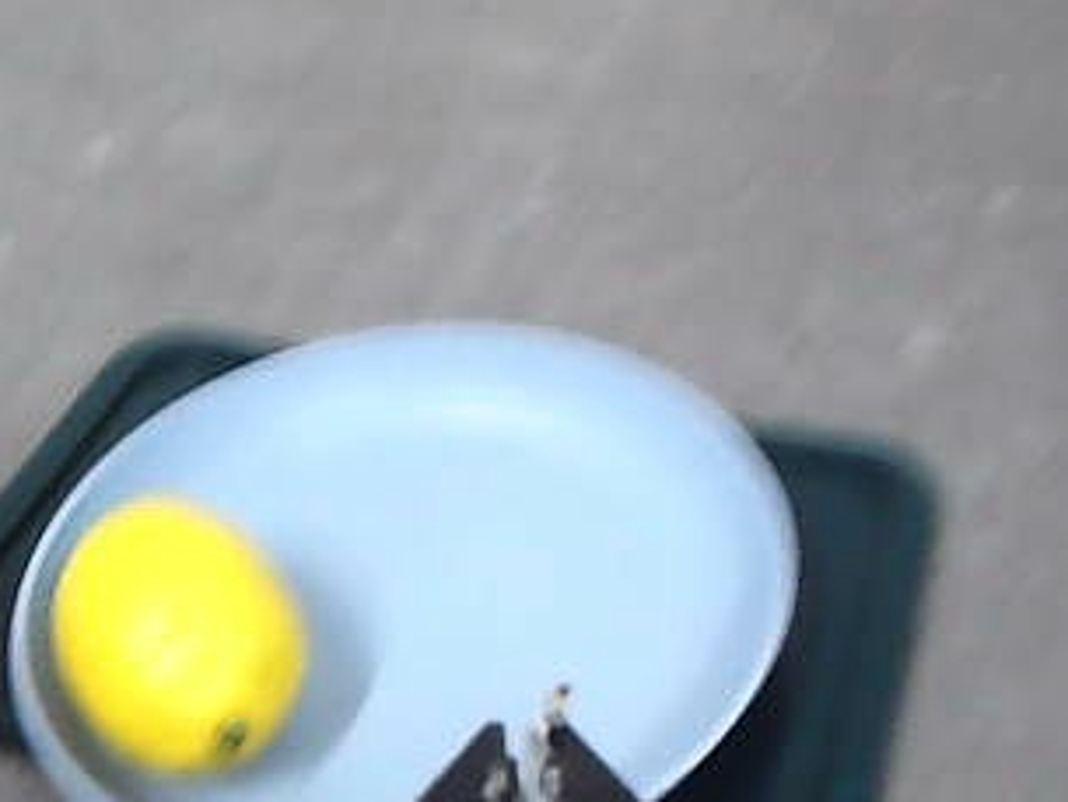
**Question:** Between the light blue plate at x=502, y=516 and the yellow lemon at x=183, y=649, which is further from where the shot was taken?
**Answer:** the light blue plate

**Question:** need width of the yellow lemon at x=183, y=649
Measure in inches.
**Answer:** 2.1 in

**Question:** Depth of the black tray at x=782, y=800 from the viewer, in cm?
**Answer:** 37.8 cm

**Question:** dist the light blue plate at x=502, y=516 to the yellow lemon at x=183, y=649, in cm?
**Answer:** 11.7 cm

